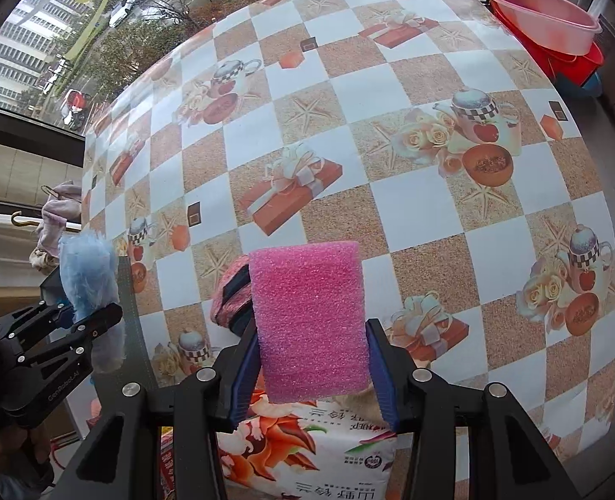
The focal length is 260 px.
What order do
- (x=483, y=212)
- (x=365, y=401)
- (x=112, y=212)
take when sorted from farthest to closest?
(x=112, y=212)
(x=483, y=212)
(x=365, y=401)

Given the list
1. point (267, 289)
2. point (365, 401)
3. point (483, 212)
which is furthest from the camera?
point (483, 212)

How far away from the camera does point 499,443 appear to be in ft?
0.12

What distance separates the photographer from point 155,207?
297 mm

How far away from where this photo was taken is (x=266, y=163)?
0.25m

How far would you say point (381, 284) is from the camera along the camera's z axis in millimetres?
206

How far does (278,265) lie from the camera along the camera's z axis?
0.358 feet

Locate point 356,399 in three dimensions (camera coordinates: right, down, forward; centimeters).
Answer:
(3.2, 10.1, 15.3)

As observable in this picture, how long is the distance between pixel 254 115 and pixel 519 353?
1.174 ft

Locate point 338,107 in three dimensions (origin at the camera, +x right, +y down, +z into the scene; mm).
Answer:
(30, -141, 229)

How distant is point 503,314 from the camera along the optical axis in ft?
0.56

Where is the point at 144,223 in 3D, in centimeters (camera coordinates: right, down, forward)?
(-22.0, -3.8, 30.2)

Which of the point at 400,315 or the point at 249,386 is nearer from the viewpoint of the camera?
the point at 249,386

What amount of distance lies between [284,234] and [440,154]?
0.16 m

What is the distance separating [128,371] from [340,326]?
0.31 m

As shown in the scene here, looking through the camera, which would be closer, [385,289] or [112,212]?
[385,289]

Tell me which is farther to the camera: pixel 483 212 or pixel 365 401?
pixel 483 212

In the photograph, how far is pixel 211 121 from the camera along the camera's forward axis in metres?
0.28

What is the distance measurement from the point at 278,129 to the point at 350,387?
240mm

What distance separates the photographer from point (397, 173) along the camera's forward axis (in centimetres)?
20.9

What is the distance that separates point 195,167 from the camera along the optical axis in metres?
0.28

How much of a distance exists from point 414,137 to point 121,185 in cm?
41.2

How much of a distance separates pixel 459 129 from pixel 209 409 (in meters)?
0.26
